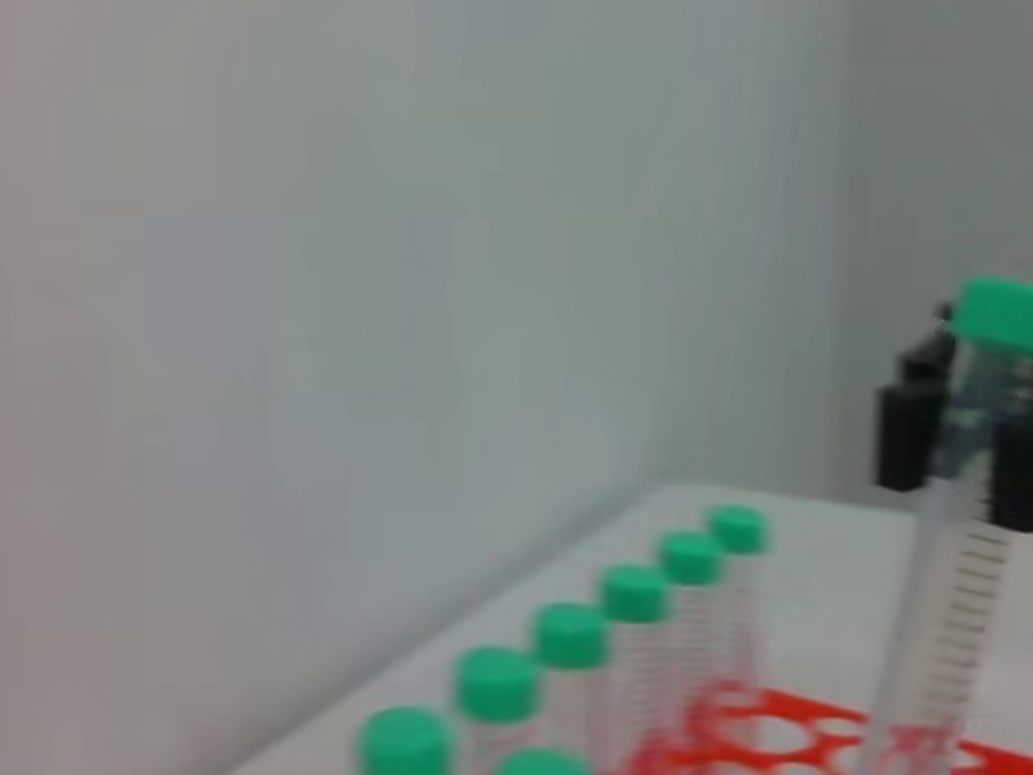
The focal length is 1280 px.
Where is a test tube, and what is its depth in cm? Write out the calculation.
Pixel: (406, 746)
Endpoints: (357, 764), (452, 764)
Size in pixels = 452 - 357 = 95 px
Physical size ~ 2.0 cm
Distance = focal length * physical size / size in pixels = 1280 * 2.0 / 95 = 26.9 cm
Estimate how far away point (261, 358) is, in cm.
50.8
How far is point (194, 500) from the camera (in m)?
0.487
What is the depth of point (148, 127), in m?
0.448
